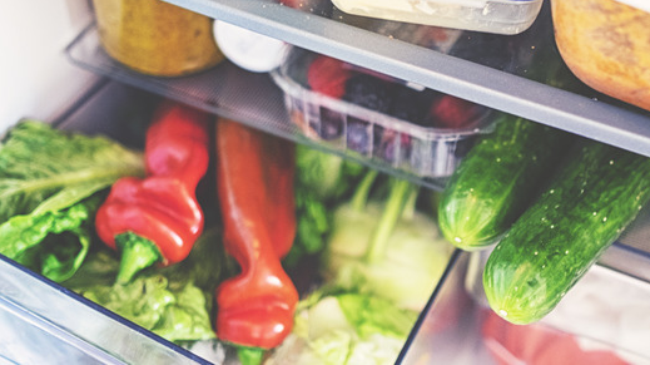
| true length of the white lid located at (249, 47) | 5cm. |
| nearest pick (the cucumber located at (567, 230), the round plastic container located at (145, 24)) | The cucumber. |
| the red bell pepper located at (160, 193) grip opening | 6cm. |
| depth at the red bell pepper located at (160, 193) | 72cm. |
| the cucumber located at (567, 230) grip opening | 5cm. |
